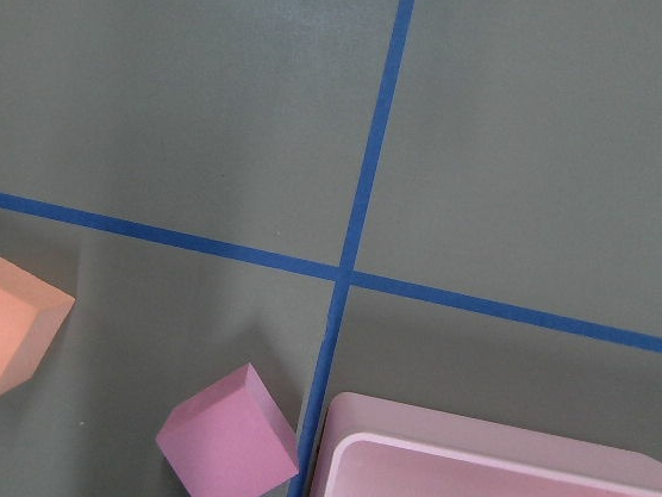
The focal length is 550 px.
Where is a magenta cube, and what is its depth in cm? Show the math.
Pixel: (226, 441)
Endpoints: (198, 394), (261, 493)
Apparent size = √((261 - 198)² + (493 - 394)²) = 117 px
True size ≈ 7.2 cm
Depth = focal length × true size / apparent size = 550 × 7.2 / 117 = 33.8 cm
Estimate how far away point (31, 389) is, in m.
0.371
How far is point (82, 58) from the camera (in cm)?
36.5
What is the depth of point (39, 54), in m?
0.365
